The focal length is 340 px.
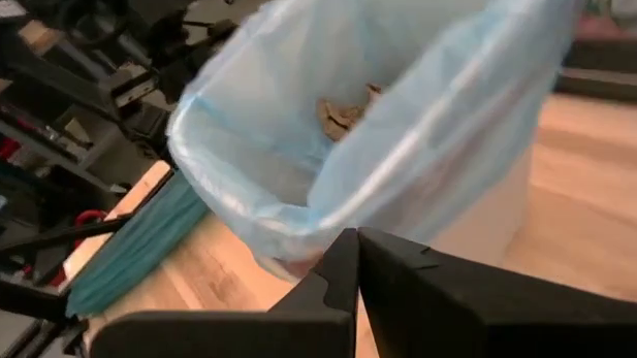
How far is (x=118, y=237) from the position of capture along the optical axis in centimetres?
60.2

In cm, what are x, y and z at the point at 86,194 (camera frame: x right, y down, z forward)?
(-164.8, 11.1, 238.7)

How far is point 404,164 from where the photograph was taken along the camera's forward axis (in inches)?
5.12

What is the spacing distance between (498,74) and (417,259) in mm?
105

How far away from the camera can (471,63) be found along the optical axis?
0.434 feet

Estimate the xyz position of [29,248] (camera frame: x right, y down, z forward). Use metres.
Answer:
(-0.486, 0.116, 0.566)

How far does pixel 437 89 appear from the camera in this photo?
5.26 inches

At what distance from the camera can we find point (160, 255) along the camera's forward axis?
603 millimetres

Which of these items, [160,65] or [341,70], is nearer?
[341,70]

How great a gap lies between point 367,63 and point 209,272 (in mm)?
421

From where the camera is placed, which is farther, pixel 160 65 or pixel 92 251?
pixel 92 251

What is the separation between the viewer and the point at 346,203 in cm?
13.0

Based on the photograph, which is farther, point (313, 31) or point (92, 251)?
point (92, 251)

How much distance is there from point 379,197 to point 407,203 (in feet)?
0.06

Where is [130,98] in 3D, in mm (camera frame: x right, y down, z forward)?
(-213, -91, 382)

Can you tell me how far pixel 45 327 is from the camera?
2.108 ft

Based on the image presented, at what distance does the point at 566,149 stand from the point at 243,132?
372 millimetres

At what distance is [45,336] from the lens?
2.082 ft

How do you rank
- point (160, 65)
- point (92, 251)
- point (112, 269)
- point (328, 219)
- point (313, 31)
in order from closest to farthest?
point (328, 219) → point (313, 31) → point (160, 65) → point (112, 269) → point (92, 251)

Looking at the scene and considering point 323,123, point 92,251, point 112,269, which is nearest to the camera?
point 323,123

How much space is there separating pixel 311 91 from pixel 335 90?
0.93 inches

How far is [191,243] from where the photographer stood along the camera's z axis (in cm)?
60.8

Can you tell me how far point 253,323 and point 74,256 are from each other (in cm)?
93.6
